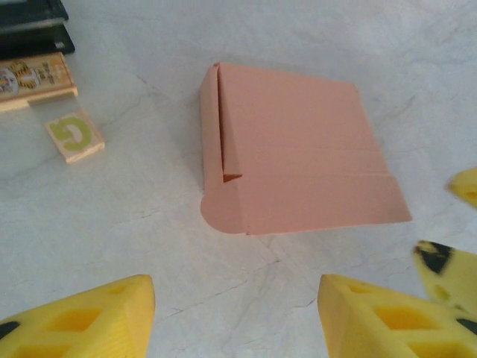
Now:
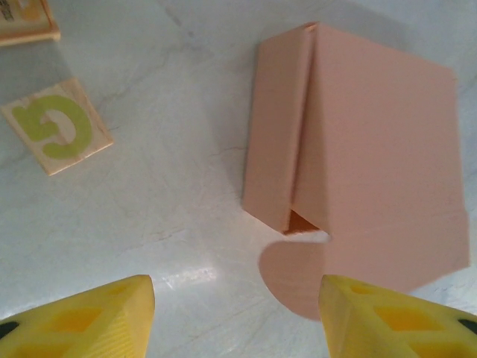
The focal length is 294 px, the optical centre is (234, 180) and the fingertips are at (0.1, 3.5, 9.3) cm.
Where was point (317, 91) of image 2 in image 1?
[224, 98]
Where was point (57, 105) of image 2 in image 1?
[72, 122]
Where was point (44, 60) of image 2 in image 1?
[68, 105]
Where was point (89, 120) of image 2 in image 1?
[89, 130]
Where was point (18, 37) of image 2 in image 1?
[55, 91]
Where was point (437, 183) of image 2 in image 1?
[352, 155]
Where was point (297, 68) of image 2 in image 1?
[212, 88]
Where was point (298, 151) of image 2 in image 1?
[220, 136]
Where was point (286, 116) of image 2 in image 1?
[212, 118]
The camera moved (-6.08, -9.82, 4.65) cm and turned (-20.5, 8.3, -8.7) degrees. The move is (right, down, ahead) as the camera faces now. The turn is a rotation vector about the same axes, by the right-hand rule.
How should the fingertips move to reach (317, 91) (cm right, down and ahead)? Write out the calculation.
Same point in image 1: (224, 98)
Lens distortion: small
Corrected for the turn = (224, 98) rotated by (20.5, -8.3, 8.7) degrees = (199, -41)
Parallax in y = -41 − 91 = -132 px
Pixels from centre = -41 − 180 = -221 px
Depth = (focal length × move down − pixels from centre × move ahead) / parallax = (294 × (-9.82) − (-221) × 4.65) / (-132) = (-2887.08 − (-1027.65)) / (-132) = -1859.43 / (-132) = 14.1 cm
Right of the camera = (x − centre x) × depth / focal length = (317 − 234) × 14.1 / 294 = 4.0 cm
Down from the camera = (y − centre y) × depth / focal length = (91 − 180) × 14.1 / 294 = -4.3 cm
Offset = (right, down, depth) − fingertips = (4.0, -4.3, 14.1) − (0.1, 3.5, 9.3) = (3.9, -7.8, 4.8) cm
If I closed now, would that point be between the fingertips? no
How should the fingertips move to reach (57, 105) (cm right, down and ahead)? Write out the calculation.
Same point in image 1: (72, 122)
Lens distortion: small
Corrected for the turn = (72, 122) rotated by (20.5, -8.3, 8.7) degrees = (-3, -53)
Parallax in y = -53 − 105 = -158 px
Pixels from centre = -53 − 180 = -233 px
Depth = (focal length × move down − pixels from centre × move ahead) / parallax = (294 × (-9.82) − (-233) × 4.65) / (-158) = (-2887.08 − (-1083.45)) / (-158) = -1803.63 / (-158) = 11.4 cm
Right of the camera = (x − centre x) × depth / focal length = (57 − 234) × 11.4 / 294 = -6.9 cm
Down from the camera = (y − centre y) × depth / focal length = (105 − 180) × 11.4 / 294 = -2.9 cm
Offset = (right, down, depth) − fingertips = (-6.9, -2.9, 11.4) − (0.1, 3.5, 9.3) = (-7.0, -6.4, 2.1) cm
If I closed now, would that point be between the fingertips? no
